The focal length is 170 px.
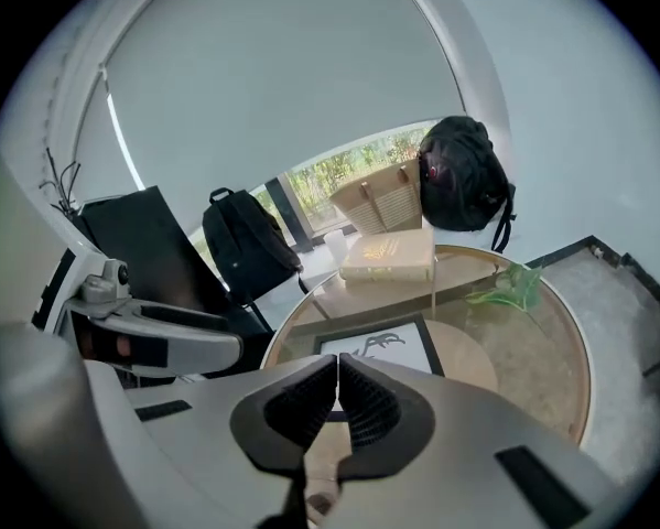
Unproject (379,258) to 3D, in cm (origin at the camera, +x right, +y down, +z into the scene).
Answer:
(12.1, -1.5, 39.8)

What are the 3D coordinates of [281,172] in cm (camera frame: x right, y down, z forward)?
(-22.1, -41.9, 69.8)

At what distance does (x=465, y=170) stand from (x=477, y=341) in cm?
43.4

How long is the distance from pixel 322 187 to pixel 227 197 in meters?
0.549

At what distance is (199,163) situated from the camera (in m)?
0.681

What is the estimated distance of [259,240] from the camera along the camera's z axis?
709 mm

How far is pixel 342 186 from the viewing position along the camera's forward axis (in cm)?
59.6

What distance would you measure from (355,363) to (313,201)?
3.334 feet

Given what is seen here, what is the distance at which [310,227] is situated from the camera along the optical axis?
38.03 inches

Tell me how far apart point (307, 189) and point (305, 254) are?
397 mm

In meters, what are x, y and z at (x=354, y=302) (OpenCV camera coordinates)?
(0.057, 0.090, 0.386)

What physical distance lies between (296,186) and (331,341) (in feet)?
2.874

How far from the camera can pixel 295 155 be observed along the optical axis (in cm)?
65.5

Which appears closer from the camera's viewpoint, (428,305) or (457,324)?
(457,324)

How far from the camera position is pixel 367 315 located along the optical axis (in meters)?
0.334

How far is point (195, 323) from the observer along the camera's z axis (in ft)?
0.387

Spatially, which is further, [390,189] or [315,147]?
[315,147]

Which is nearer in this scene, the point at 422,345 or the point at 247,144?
the point at 422,345

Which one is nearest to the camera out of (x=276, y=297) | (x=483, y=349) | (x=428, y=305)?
(x=483, y=349)

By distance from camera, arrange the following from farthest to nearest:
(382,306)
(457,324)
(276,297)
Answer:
(276,297), (382,306), (457,324)

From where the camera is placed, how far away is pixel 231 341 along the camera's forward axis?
0.390 ft

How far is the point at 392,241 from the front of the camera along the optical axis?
432 mm

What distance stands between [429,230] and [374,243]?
15.5cm
